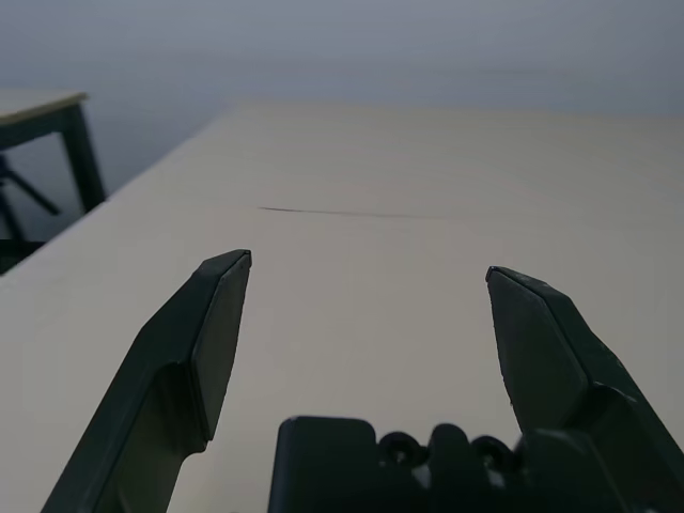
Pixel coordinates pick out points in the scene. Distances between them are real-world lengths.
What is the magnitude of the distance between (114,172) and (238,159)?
79.6 cm

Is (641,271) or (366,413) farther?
(641,271)

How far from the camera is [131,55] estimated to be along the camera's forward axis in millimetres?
1012

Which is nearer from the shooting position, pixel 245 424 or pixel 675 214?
pixel 245 424

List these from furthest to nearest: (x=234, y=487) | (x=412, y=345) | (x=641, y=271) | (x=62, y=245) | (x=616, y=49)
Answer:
(x=616, y=49), (x=62, y=245), (x=641, y=271), (x=412, y=345), (x=234, y=487)

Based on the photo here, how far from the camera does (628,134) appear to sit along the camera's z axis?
0.648 metres

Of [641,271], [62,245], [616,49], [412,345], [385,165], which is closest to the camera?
[412,345]

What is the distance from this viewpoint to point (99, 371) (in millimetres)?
250

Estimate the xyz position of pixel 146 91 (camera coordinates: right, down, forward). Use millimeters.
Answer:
(-490, -420, 1056)

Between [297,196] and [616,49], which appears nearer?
[297,196]

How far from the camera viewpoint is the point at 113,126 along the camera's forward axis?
113.3 cm

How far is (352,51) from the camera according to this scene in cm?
89.6

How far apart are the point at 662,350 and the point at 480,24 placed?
0.772m

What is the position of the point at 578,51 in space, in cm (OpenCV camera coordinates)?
(46.1, -40.0, 81.1)

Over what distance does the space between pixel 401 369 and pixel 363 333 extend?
0.038 metres

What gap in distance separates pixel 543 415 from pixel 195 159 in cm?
62.3

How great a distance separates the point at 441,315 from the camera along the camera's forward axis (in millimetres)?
288

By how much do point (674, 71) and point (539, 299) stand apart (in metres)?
0.991

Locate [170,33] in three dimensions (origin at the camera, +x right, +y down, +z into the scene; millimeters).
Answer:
(-394, -517, 965)

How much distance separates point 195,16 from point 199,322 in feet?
3.455

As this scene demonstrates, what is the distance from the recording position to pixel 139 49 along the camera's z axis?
39.45 inches

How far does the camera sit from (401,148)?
2.077 feet

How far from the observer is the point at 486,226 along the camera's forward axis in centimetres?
40.1
